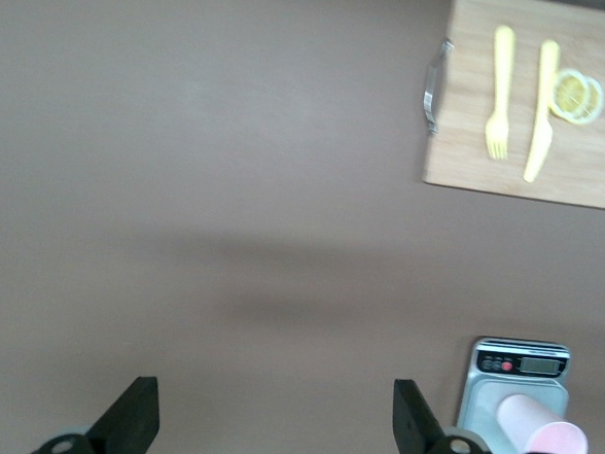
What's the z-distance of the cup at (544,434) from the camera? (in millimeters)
462
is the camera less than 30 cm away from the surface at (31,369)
no
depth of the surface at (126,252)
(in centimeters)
51.0
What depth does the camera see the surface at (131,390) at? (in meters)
0.136
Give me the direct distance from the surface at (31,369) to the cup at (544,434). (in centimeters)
65.2
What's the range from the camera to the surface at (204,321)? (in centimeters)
53.0
